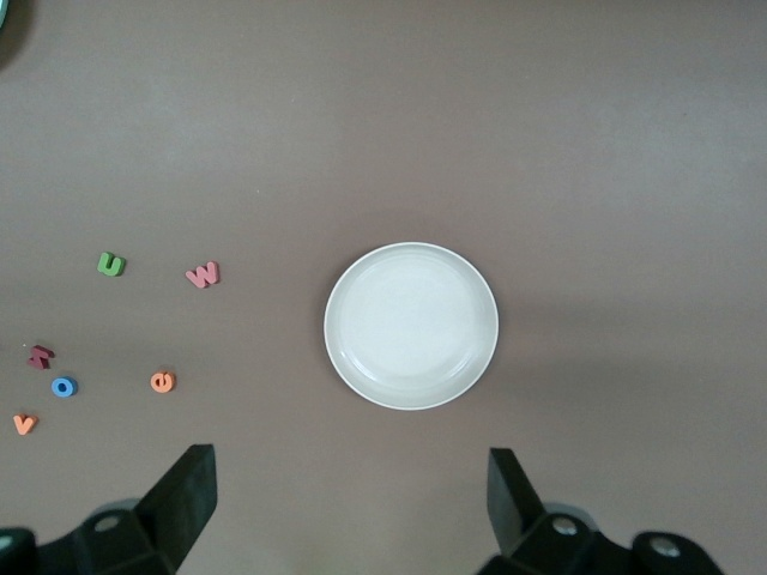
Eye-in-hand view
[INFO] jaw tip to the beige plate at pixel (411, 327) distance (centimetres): 38.8
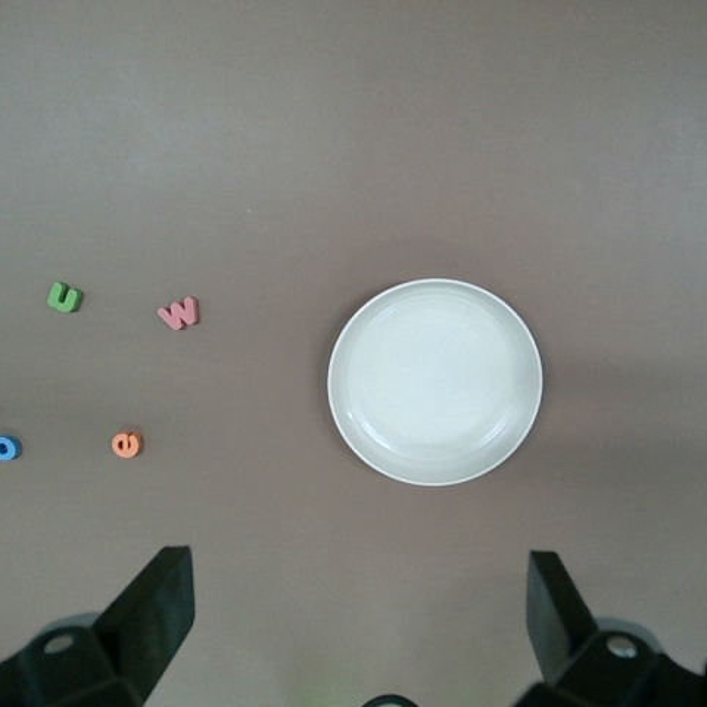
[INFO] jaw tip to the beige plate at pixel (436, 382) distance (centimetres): 38.8
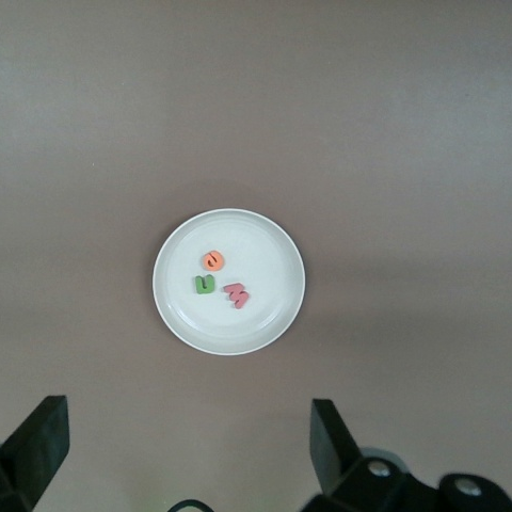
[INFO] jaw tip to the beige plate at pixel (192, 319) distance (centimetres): 40.5
